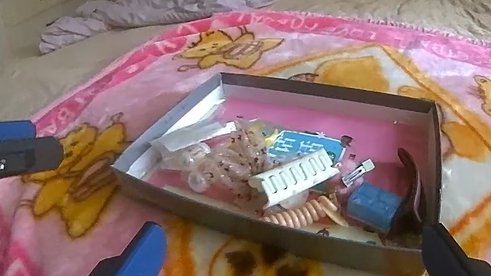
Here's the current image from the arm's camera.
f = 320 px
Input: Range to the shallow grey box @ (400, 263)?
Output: Close to 21.5 centimeters.
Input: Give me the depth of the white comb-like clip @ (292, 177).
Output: The white comb-like clip @ (292, 177) sits about 26.1 centimeters away.
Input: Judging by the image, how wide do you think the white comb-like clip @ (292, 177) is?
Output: Close to 2.7 centimeters.
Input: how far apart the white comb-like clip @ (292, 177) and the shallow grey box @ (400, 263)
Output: It's about 10.9 centimeters.
